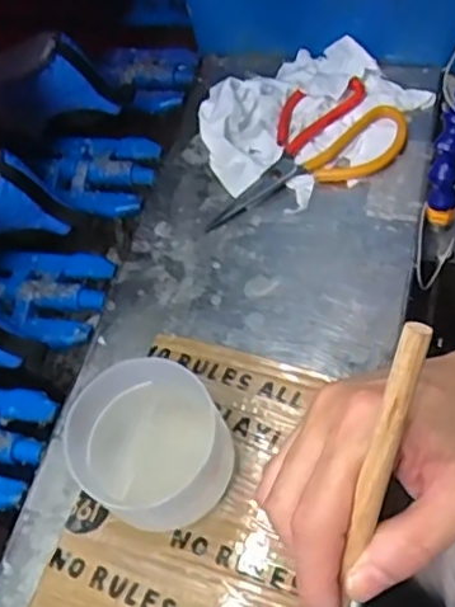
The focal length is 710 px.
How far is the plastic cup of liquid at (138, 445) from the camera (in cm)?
44.2
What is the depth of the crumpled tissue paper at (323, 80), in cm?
62.9
